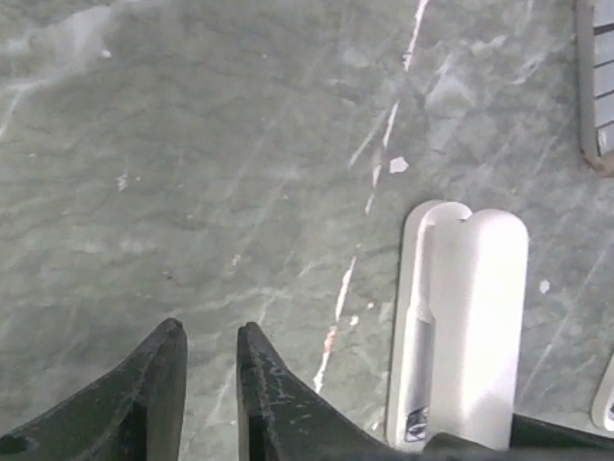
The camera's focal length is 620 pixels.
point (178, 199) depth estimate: 18.8 cm
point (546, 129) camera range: 28.0 cm
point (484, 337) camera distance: 22.3 cm
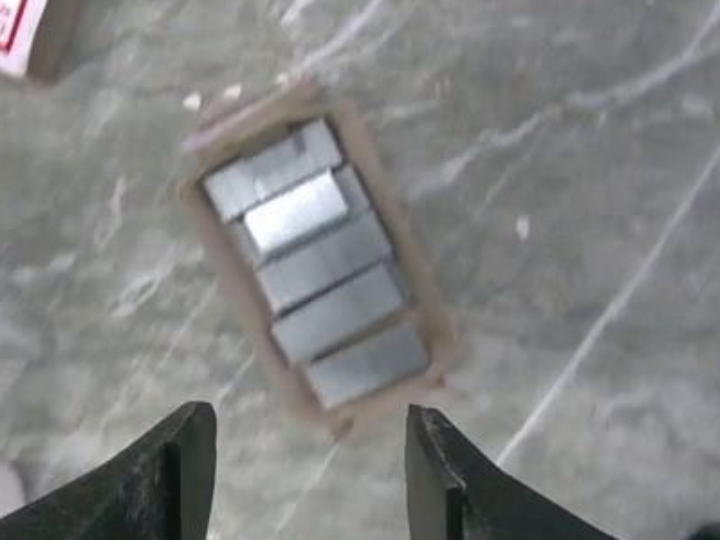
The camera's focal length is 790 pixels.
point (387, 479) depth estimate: 22.1 cm
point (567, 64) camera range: 20.9 cm
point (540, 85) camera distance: 21.0 cm
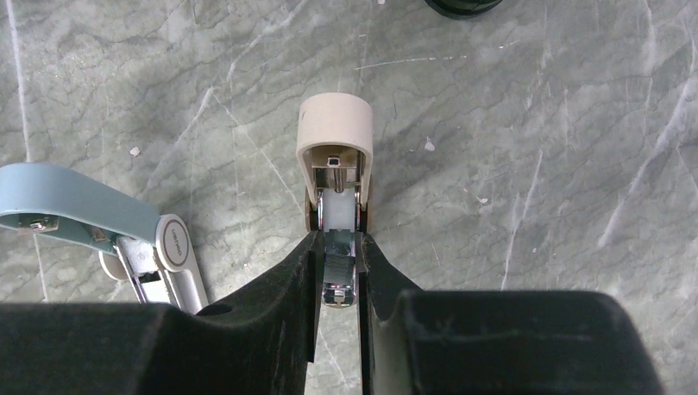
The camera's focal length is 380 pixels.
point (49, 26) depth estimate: 15.9 cm
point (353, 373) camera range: 19.8 cm
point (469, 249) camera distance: 18.1 cm
